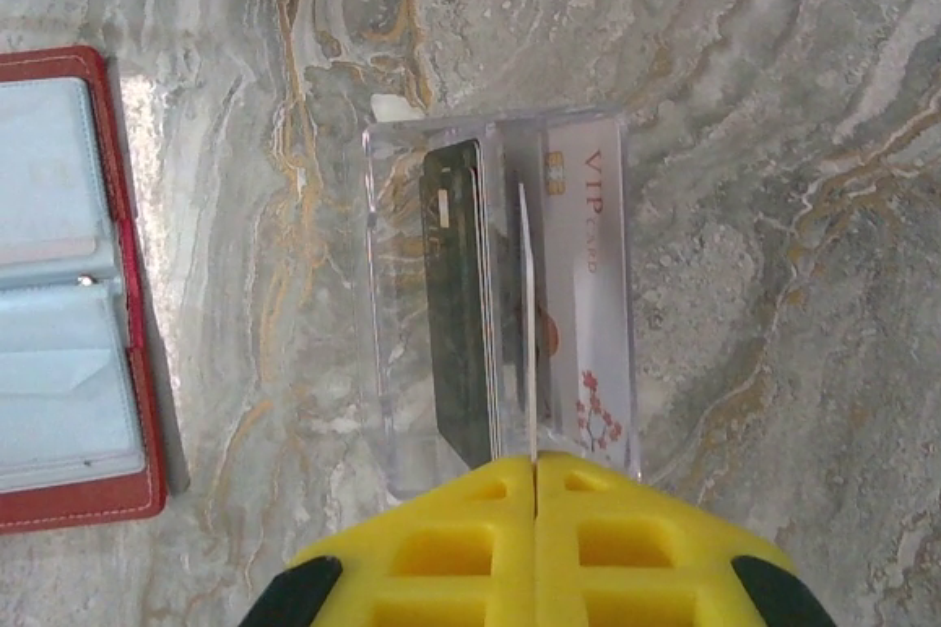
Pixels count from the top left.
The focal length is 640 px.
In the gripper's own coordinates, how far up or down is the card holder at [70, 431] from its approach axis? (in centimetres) 7.5 cm down
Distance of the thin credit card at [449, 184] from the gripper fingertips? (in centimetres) 10.4 cm
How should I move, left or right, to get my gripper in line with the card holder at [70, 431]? left
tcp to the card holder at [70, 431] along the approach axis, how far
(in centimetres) 9.3 cm
